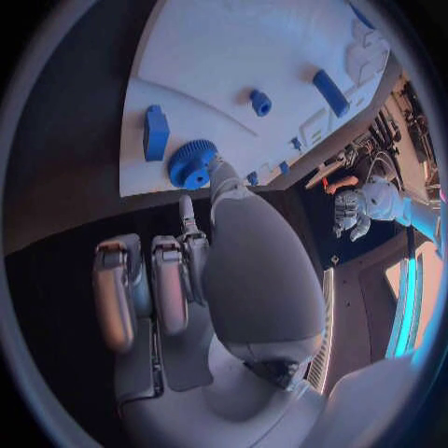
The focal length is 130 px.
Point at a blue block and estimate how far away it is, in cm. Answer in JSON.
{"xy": [156, 133], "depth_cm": 5.9}
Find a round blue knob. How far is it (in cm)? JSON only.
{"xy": [187, 168], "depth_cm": 12.2}
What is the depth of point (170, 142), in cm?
9.8
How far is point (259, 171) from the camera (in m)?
0.26
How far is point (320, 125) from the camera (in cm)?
15.7
